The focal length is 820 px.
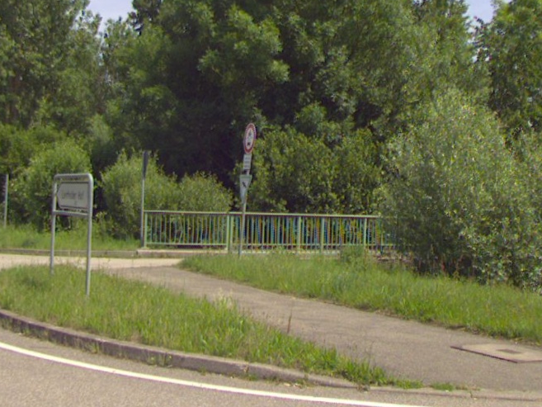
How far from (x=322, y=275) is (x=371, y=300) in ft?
5.06

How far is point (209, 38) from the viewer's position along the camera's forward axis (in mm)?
28972

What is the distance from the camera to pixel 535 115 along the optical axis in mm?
32850

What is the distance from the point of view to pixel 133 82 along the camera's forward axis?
103ft

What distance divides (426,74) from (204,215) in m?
10.5

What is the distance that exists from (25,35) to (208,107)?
33542mm

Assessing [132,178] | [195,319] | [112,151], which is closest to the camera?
[195,319]

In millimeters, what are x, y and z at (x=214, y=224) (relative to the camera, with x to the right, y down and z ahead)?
(-1649, 587, 23138)

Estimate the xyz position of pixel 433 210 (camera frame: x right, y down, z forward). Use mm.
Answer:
(2902, 117, 15285)

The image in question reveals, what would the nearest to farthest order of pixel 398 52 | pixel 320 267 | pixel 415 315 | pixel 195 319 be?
pixel 195 319 → pixel 415 315 → pixel 320 267 → pixel 398 52

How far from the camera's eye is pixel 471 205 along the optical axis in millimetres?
14776

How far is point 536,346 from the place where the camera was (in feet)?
27.7

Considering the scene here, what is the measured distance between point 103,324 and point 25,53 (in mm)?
52272

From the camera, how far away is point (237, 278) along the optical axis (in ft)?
47.0

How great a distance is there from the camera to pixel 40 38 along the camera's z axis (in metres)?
64.5

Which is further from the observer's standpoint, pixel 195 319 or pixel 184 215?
pixel 184 215

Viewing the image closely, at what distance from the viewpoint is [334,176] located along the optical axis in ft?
87.7

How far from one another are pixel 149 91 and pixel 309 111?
6.04 meters

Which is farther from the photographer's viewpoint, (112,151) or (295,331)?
(112,151)

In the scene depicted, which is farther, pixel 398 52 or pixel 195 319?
pixel 398 52

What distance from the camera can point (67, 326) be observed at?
7943mm

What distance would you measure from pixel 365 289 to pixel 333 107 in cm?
1796

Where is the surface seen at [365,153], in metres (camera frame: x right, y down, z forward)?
(2.86, -1.49, 25.61)
